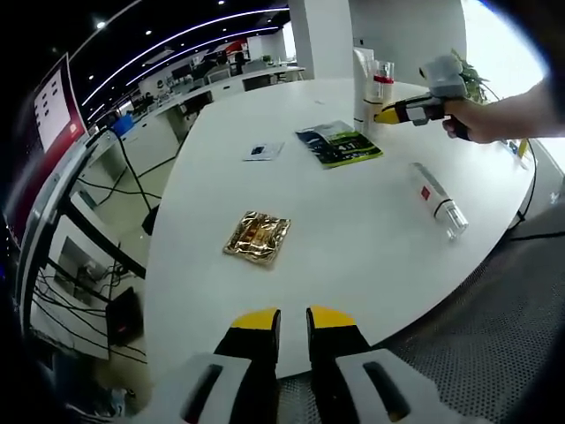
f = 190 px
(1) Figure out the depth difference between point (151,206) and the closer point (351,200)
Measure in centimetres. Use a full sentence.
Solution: Measured from the camera, point (151,206) sits behind point (351,200) by 133.8 cm.
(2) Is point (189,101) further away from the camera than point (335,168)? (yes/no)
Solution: Yes
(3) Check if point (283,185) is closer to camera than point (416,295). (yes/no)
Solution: No
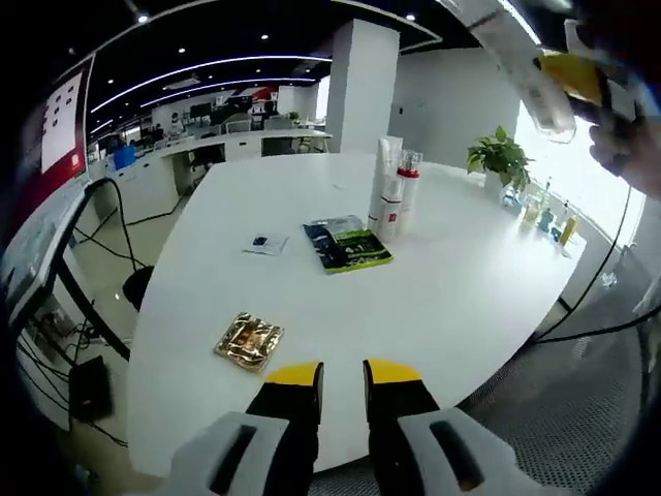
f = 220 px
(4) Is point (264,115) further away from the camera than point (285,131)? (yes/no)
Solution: Yes
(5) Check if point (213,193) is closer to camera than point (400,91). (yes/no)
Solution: Yes
